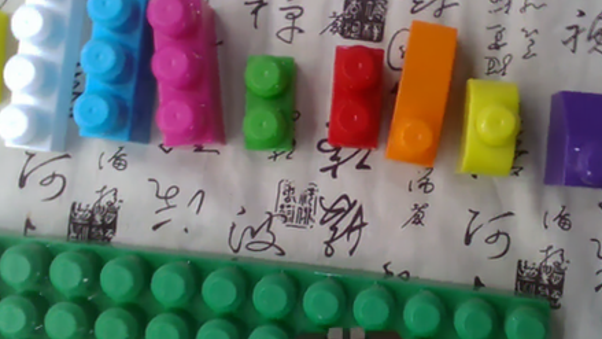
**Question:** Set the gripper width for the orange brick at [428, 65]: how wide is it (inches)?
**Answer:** Looks like 1.2 in.

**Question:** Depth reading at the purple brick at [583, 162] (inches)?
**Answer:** Maybe 14.5 in.

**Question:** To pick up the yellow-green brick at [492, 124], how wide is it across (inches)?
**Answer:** My estimate is 1.3 in.

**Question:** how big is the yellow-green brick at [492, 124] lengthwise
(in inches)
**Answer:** It measures roughly 2.3 in.

